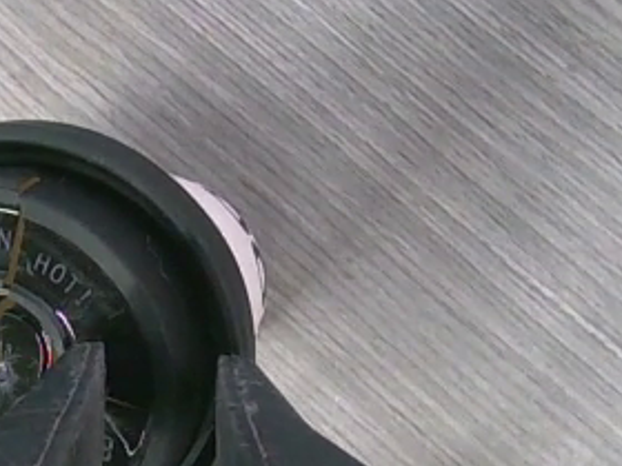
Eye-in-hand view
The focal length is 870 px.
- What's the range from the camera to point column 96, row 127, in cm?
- 26.8cm.
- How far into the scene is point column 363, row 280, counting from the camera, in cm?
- 26.4cm.
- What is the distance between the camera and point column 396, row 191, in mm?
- 261mm.
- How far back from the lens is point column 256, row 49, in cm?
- 26.1cm.
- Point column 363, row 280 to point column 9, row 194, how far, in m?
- 0.140m.
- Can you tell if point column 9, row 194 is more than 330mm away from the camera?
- No.
